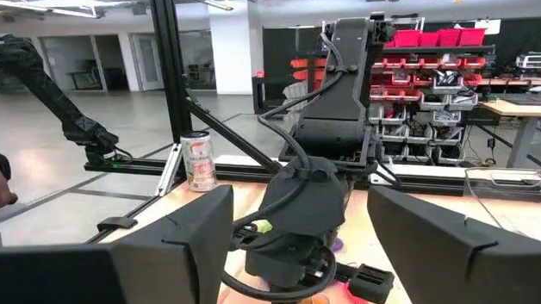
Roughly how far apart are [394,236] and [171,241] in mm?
69

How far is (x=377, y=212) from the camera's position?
0.351ft

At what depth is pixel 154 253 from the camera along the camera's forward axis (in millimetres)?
48

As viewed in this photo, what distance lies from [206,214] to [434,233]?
6.0 centimetres

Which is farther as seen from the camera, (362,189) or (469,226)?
(362,189)

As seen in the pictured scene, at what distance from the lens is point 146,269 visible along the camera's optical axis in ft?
0.15

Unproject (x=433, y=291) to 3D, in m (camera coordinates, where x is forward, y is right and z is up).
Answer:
(0.078, 0.043, -0.037)

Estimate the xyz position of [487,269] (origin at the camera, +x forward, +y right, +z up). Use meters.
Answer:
(0.062, 0.045, -0.024)

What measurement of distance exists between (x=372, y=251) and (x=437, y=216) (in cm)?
41.6

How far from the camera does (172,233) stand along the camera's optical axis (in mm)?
70

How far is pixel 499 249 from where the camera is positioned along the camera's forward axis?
6.2cm

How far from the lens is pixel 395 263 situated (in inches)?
3.78

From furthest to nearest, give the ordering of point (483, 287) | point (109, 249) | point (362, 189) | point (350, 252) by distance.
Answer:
point (362, 189) > point (350, 252) > point (483, 287) > point (109, 249)

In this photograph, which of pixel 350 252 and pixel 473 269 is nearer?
pixel 473 269

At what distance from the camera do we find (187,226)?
0.07m

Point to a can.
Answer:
(199, 163)

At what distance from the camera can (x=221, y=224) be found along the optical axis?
9.0cm
